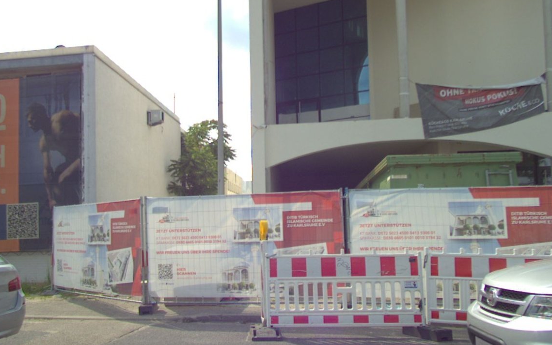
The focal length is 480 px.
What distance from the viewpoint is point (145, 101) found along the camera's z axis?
69.8 feet

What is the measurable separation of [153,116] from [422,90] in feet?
37.5

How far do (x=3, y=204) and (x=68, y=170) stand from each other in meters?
2.67

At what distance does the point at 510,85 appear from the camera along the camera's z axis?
1552cm

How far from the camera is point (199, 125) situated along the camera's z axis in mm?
28469

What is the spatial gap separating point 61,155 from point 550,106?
15.4 metres

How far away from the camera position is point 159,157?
75.8ft

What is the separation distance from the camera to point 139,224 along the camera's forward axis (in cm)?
840

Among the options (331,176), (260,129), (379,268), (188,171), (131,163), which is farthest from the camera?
(331,176)

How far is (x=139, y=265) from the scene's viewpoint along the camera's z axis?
826 cm

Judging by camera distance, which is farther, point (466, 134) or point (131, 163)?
point (131, 163)

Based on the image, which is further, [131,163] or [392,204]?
[131,163]

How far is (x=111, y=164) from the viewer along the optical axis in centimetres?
1699

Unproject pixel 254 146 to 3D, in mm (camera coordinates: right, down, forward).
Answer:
(-696, -809, 15290)

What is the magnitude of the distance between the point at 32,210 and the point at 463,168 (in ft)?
43.9

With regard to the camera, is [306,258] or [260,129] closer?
[306,258]

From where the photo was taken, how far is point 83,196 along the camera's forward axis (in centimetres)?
1554

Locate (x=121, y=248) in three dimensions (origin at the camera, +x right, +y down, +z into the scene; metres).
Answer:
(-2.87, 1.37, 8.68)

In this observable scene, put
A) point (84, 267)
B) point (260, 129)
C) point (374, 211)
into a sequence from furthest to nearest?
point (260, 129)
point (84, 267)
point (374, 211)

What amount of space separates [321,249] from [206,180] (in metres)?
16.0

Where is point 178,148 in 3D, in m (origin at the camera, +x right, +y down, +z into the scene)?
(-5.55, -1.31, 27.18)

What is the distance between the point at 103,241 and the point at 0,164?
944 cm

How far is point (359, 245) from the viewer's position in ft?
25.1
